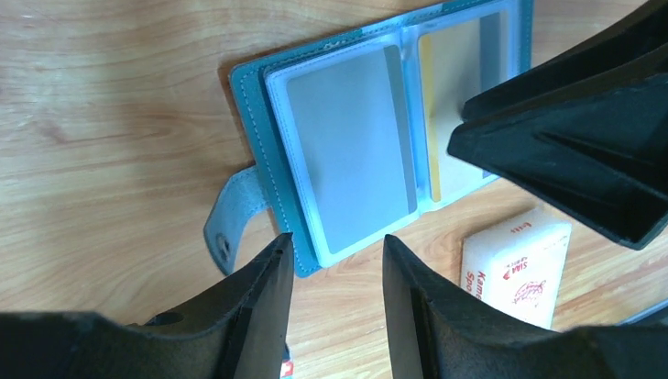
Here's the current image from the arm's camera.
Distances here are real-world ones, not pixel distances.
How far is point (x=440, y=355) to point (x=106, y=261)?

14.2 cm

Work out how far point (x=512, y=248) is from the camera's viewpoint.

23.5 cm

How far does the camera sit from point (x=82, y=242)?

15.1 cm

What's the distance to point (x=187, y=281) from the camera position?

17.6 cm

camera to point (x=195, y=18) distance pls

13.9 cm

